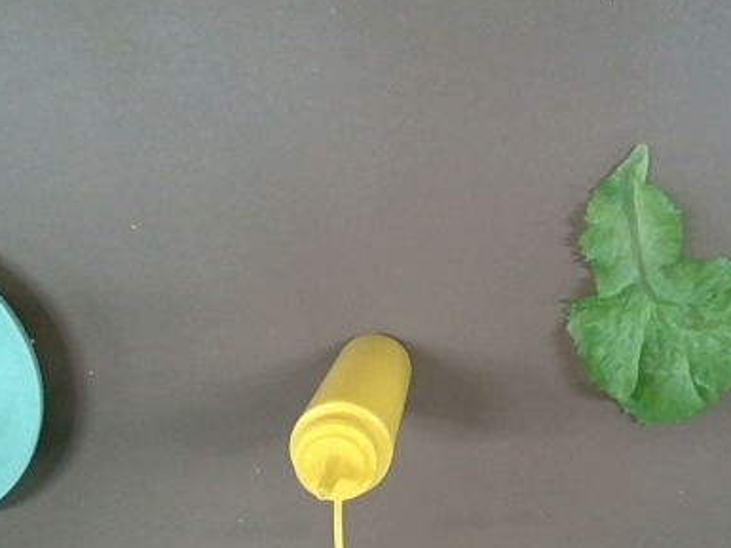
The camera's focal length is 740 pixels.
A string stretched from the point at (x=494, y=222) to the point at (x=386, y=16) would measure 13.5cm.
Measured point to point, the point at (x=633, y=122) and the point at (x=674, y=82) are 3.2cm apart.
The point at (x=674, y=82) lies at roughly 41.8cm from the camera.
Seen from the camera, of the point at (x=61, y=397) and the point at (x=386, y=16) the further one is the point at (x=61, y=397).
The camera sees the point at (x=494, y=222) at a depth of 44.8cm.
